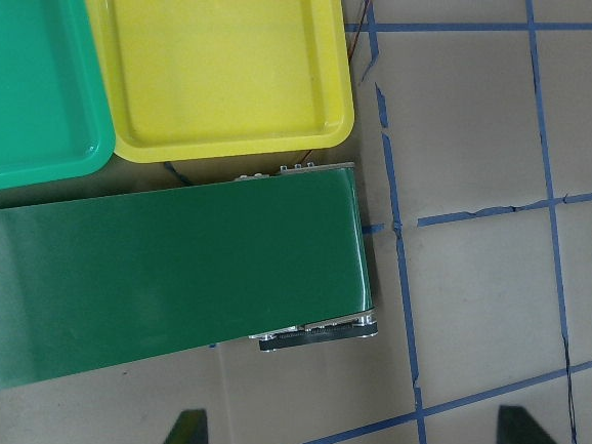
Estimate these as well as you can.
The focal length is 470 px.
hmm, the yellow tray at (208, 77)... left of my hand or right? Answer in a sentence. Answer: In the photo, the yellow tray is found to the left of the gripper.
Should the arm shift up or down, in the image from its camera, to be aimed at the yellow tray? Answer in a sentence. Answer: Per the wrist feed, pointing the jaws at the yellow tray needs a move up.
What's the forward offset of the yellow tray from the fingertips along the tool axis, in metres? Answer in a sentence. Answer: Measured along the approach axis, the fingertips are short of the yellow tray by 0.368m.
